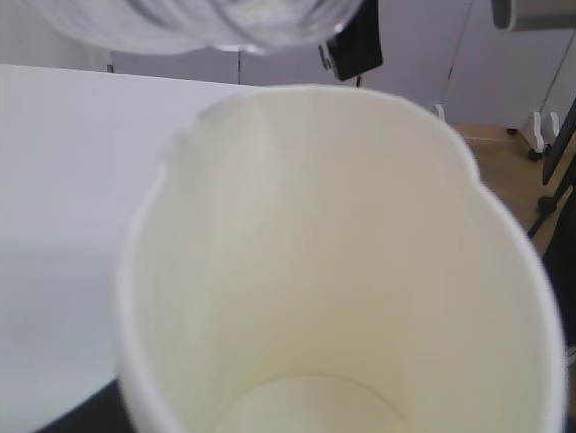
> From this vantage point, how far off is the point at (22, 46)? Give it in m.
~1.003 meters
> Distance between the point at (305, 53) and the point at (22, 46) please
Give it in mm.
~858 millimeters
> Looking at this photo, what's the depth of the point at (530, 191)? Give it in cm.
~174.4 centimeters
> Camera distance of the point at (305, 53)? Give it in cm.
~160.5 centimeters
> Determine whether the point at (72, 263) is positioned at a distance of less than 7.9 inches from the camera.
No
